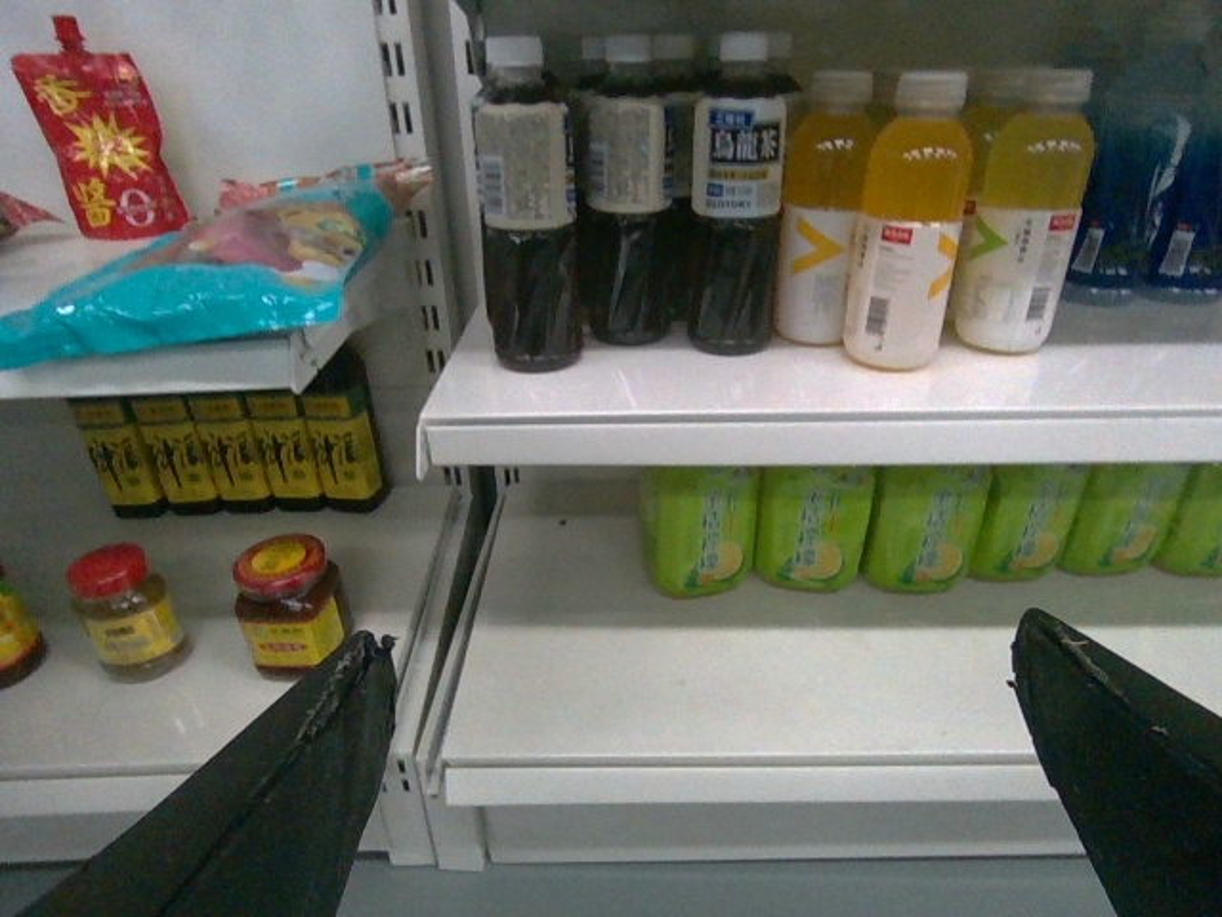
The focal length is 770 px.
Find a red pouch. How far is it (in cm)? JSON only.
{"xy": [94, 115], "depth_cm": 66.7}
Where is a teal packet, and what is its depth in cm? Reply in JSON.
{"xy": [209, 270], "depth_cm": 45.0}
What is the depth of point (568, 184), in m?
0.503
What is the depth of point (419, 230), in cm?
77.5
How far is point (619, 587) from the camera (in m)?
0.754
